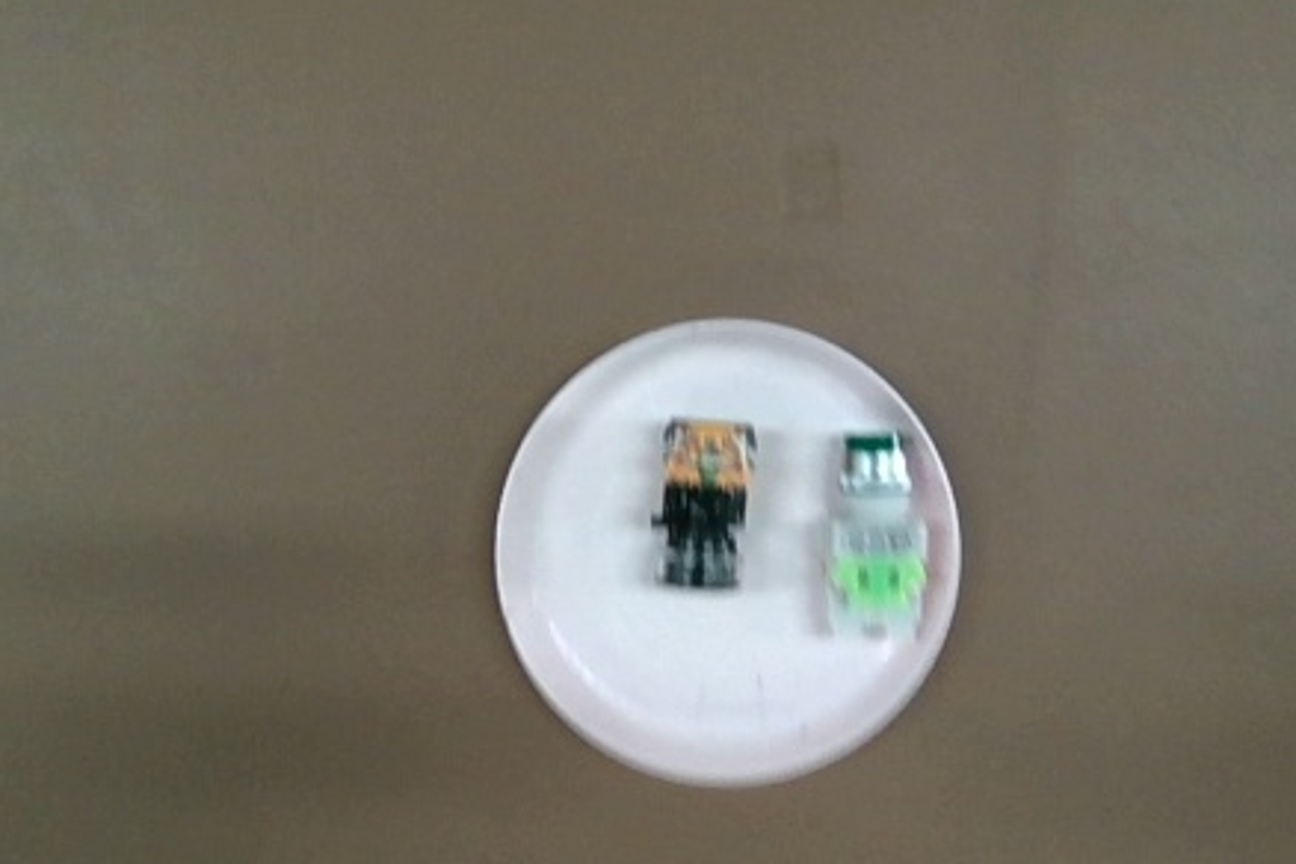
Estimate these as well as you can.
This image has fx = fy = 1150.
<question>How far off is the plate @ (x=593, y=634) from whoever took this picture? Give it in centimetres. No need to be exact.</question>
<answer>47cm</answer>
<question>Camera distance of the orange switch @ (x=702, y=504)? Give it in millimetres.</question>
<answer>448mm</answer>
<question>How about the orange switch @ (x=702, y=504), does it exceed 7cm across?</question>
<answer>no</answer>
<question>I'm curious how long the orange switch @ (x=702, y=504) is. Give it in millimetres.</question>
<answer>66mm</answer>
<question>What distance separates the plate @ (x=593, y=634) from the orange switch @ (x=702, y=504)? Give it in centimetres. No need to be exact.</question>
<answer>7cm</answer>
